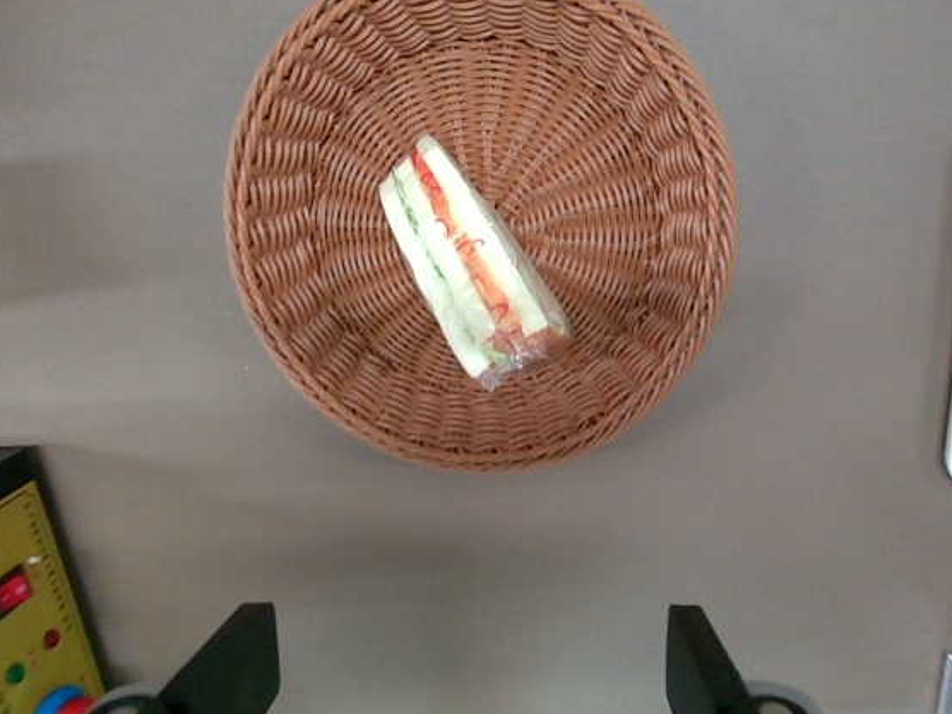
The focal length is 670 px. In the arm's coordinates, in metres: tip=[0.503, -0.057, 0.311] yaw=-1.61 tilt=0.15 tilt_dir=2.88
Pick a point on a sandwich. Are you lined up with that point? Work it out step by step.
Sandwich: at (466, 264)
Going straight down, the gripper lands at: (520, 339)
Offset right in the picture ≈ -0.023 m
Offset up in the picture ≈ 0.061 m
Picture right, in the arm's axes = (cos(yaw), sin(yaw)) = (cos(-1.61), sin(-1.61)) = (-0.039, -0.999)
Picture up, in the arm's axes = (-sin(yaw), cos(yaw)) = (0.999, -0.039)
Move = offset right * picture right + offset up * picture up = -0.023 * (-0.039, -0.999) + 0.061 * (0.999, -0.039) = (0.062, 0.021) m
Goal = tip + move = (0.503, -0.057) + (0.062, 0.021) = (0.565, -0.036) m
Length of the move = sqrt(0.062^2 + 0.021^2) = 0.065 m
Lined up (within 0.02 m)? 0.065 >= 0.02, so no
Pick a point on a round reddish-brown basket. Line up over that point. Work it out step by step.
Round reddish-brown basket: at (641, 172)
Going straight down, the gripper lands at: (520, 339)
Offset right in the picture ≈ 0.076 m
Offset up in the picture ≈ 0.108 m
Picture right, in the arm's axes = (cos(yaw), sin(yaw)) = (cos(-1.61), sin(-1.61)) = (-0.039, -0.999)
Picture up, in the arm's axes = (-sin(yaw), cos(yaw)) = (0.999, -0.039)
Move = offset right * picture right + offset up * picture up = 0.076 * (-0.039, -0.999) + 0.108 * (0.999, -0.039) = (0.105, -0.080) m
Goal = tip + move = (0.503, -0.057) + (0.105, -0.080) = (0.608, -0.137) m
Length of the move = sqrt(0.105^2 + (-0.080)^2) = 0.132 m
Lined up already (within 0.02 m)? 0.132 >= 0.02, so no
